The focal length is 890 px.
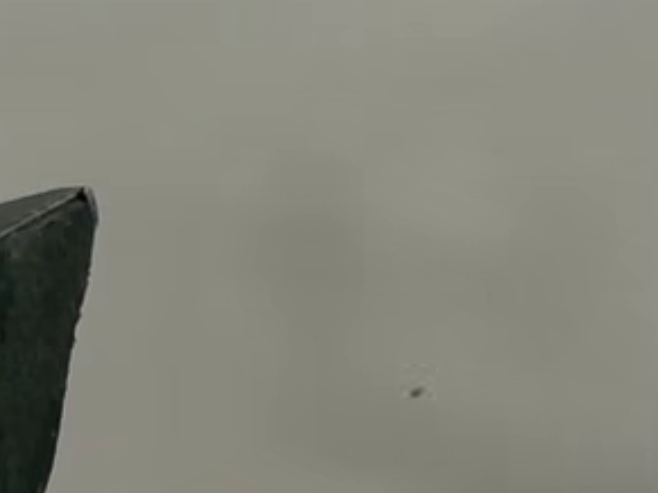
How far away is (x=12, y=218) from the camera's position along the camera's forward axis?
81 mm

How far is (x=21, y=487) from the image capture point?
0.076 m

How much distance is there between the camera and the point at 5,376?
0.072m

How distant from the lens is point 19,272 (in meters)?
0.076
